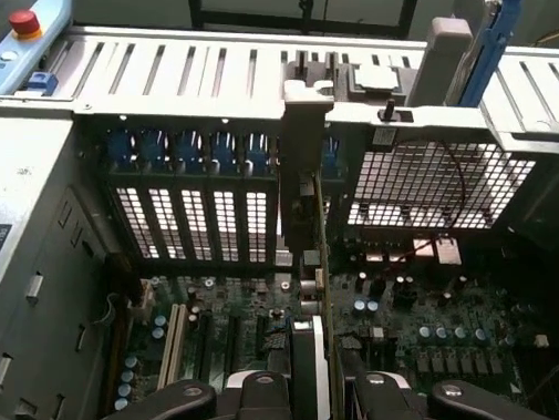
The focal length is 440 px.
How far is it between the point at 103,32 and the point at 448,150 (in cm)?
51.6

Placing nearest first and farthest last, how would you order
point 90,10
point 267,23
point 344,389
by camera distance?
point 344,389 → point 267,23 → point 90,10

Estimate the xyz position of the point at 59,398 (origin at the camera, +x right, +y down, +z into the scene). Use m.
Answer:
(-0.115, 0.099, 0.229)

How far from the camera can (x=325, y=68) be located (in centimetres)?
53.7

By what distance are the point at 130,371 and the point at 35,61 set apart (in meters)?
0.38

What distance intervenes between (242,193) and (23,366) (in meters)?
0.14

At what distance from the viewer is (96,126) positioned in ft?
0.83

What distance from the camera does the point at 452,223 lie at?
1.073ft

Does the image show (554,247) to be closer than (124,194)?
No

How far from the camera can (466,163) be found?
27.6cm

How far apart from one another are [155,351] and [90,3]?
180.4 centimetres

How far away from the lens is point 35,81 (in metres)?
0.26

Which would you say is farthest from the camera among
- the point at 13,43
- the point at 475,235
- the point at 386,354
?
the point at 13,43

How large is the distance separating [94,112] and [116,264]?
0.306 ft

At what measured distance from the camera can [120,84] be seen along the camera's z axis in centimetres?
51.2

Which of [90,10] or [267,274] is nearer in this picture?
[267,274]

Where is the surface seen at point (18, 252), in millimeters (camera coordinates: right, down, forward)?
(-111, 18, 187)

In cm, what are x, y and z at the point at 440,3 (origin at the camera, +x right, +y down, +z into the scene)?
(60.2, -77.2, 160.5)

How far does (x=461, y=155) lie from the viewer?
271 millimetres

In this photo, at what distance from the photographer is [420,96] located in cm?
39.2

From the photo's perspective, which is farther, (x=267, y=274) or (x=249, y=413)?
(x=267, y=274)

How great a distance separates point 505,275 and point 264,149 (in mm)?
231

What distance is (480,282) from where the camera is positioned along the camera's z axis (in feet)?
1.14
